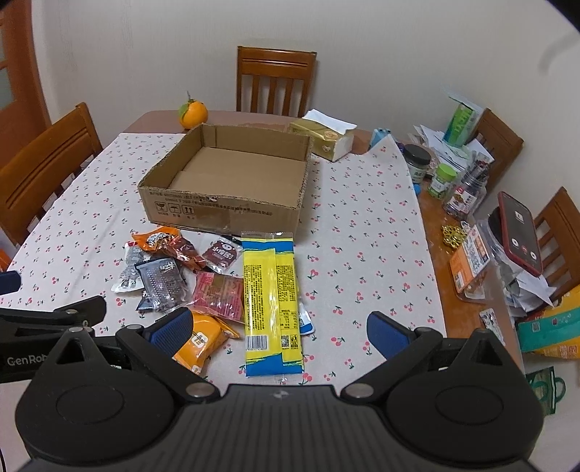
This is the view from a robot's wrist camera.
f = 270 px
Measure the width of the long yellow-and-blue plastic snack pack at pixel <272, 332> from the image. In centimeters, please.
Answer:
6.3
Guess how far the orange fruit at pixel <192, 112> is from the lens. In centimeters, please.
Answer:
61.0
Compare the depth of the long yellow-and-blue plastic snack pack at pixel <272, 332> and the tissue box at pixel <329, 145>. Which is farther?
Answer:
tissue box
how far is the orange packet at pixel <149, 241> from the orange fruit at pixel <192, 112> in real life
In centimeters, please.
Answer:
41.1
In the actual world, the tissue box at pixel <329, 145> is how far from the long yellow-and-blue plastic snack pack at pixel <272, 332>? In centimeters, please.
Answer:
43.5
